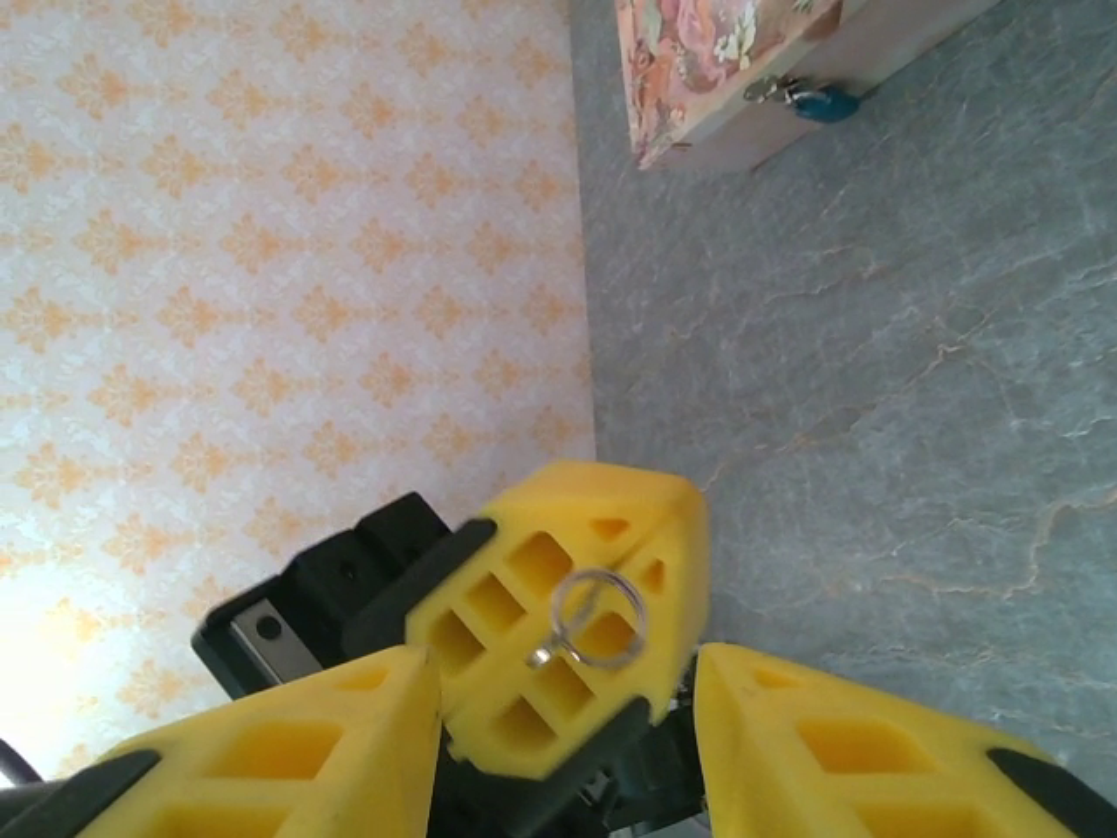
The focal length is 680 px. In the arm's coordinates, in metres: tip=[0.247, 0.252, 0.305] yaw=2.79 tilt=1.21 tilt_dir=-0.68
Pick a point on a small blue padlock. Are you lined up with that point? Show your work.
Small blue padlock: at (821, 103)
Going straight down, the gripper lands: right of the picture
Error right in the picture ≈ -0.234 m
Error up in the picture ≈ 0.162 m
Picture right, in the arm's axes = (cos(yaw), sin(yaw)) = (cos(2.79), sin(2.79)) = (-0.939, 0.344)
Picture up, in the arm's axes = (-sin(yaw), cos(yaw)) = (-0.344, -0.939)
Move = error right × picture right + error up × picture up = -0.234 × (-0.939, 0.344) + 0.162 × (-0.344, -0.939) = (0.164, -0.233) m
Goal = tip + move = (0.247, 0.252) + (0.164, -0.233) = (0.411, 0.019) m
Length of the move = √(0.164² + (-0.233)²) = 0.285 m
Lined up (within 0.02 m)? 0.285 ≥ 0.02, so no
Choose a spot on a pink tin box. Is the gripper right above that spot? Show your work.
Pink tin box: at (716, 53)
Going straight down, the gripper lands: right of the picture
Error right in the picture ≈ -0.263 m
Error up in the picture ≈ 0.192 m
Picture right, in the arm's axes = (cos(yaw), sin(yaw)) = (cos(2.79), sin(2.79)) = (-0.939, 0.344)
Picture up, in the arm's axes = (-sin(yaw), cos(yaw)) = (-0.344, -0.939)
Move = error right × picture right + error up × picture up = -0.263 × (-0.939, 0.344) + 0.192 × (-0.344, -0.939) = (0.181, -0.271) m
Goal = tip + move = (0.247, 0.252) + (0.181, -0.271) = (0.428, -0.019) m
Length of the move = √(0.181² + (-0.271)²) = 0.326 m
Lined up (within 0.02 m)? 0.326 ≥ 0.02, so no
